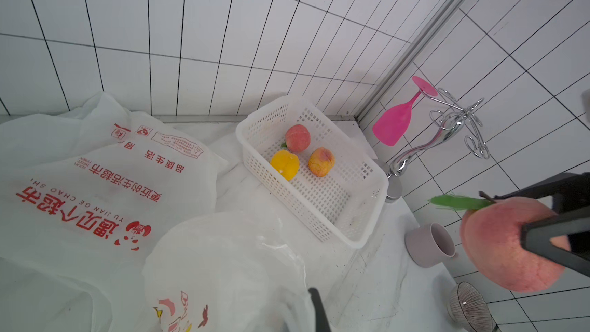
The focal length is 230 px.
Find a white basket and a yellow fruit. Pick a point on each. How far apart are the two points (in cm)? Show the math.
White basket: at (338, 202), depth ≈ 62.8 cm
Yellow fruit: at (285, 162), depth ≈ 53.5 cm
Gap across the image ≈ 17.0 cm
Depth gap = 62.8 - 53.5 = 9.3 cm
Distance = sqrt(gap across the image^2 + depth gap^2) = sqrt(17.0^2 + 9.3^2) = 19.4 cm
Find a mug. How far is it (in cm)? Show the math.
Position in the image: (428, 241)
Opposite edges: (409, 253), (450, 236)
Size in the image = sqrt((450 - 409)^2 + (253 - 236)^2) = 44 px
Actual size ≈ 12.1 cm
Distance = focal length * actual size / size in the image = 230 * 12.1 / 44 = 63.2 cm
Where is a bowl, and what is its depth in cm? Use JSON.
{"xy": [467, 318], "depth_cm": 58.5}
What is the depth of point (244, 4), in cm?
43.4
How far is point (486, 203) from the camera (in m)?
0.20
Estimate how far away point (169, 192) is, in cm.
41.6
